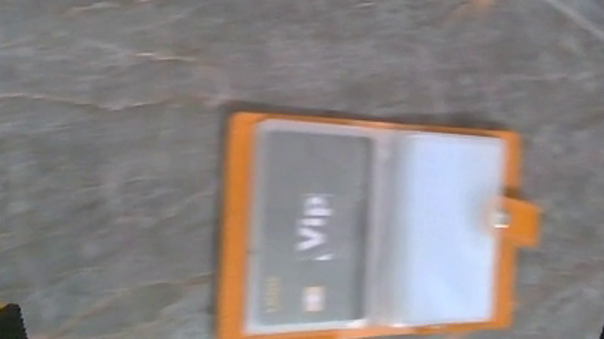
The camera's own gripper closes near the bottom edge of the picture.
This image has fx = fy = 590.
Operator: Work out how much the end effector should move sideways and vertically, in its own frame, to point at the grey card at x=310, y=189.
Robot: left by 0.1 centimeters / down by 7.4 centimeters
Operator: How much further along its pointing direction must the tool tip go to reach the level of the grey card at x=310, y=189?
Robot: 15.7 centimeters
